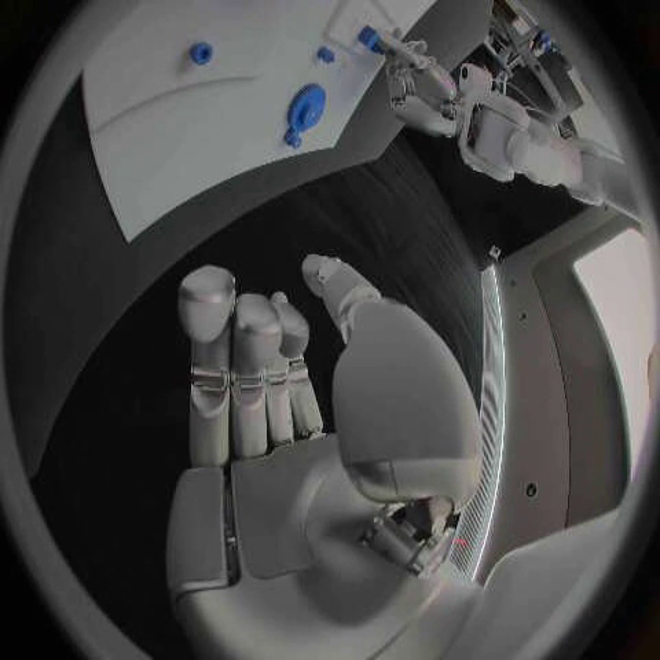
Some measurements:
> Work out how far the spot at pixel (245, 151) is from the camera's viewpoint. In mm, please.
Approx. 175 mm
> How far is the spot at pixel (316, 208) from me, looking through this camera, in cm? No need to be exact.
Approx. 80 cm
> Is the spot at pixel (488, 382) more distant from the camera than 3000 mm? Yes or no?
No
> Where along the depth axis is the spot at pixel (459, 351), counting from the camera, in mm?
Approx. 1274 mm
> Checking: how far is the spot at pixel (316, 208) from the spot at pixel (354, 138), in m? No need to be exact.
Approx. 0.47 m
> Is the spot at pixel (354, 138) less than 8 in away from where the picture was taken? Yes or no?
No
